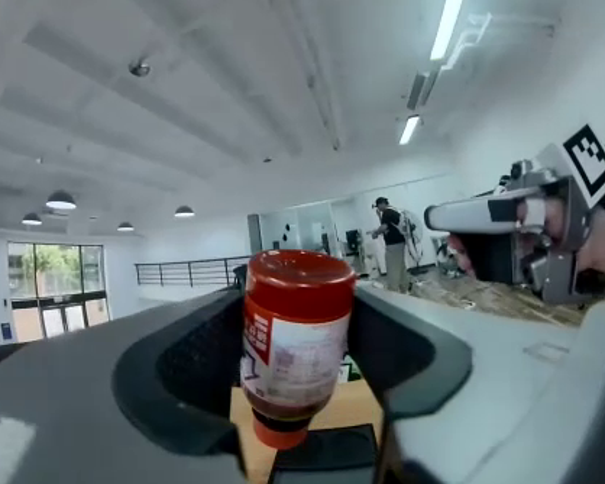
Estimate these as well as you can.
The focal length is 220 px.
Can you tell me whether the spot at pixel (165, 100) or the spot at pixel (390, 180) is closer to the camera?
Answer:
The spot at pixel (165, 100)
camera to the spot at pixel (427, 70) distance pls
Use feet.
Answer:
~6.0 feet
If I'm looking through this camera, how far away is the spot at pixel (282, 28) in feet?
Answer:
~5.3 feet
How much larger is the depth of the spot at pixel (487, 110) than that of the spot at pixel (223, 47) in feet?
Answer:
~3.8 feet
Please tell me the depth of the spot at pixel (220, 134) as seen from the camera. Use feet.
Answer:
~13.9 feet
